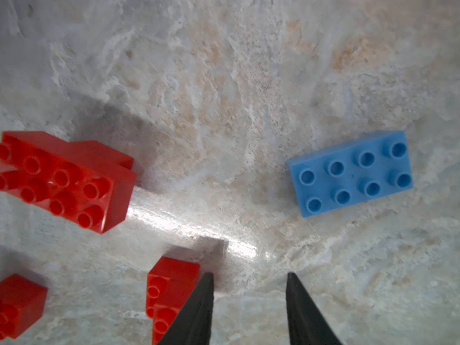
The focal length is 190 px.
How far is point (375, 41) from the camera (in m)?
0.11
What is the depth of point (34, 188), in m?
0.10
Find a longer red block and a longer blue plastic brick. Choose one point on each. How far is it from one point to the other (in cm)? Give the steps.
Longer red block: pixel (76, 178), depth ≈ 10.3 cm
Longer blue plastic brick: pixel (358, 171), depth ≈ 10.9 cm
Gap in the image plane ≈ 15.3 cm
Depth gap = 10.9 - 10.3 = 0.6 cm
Total distance = √(gap in the image plane² + depth gap²) = √(15.3² + 0.6²) = 15.3 cm
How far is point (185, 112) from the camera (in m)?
0.13
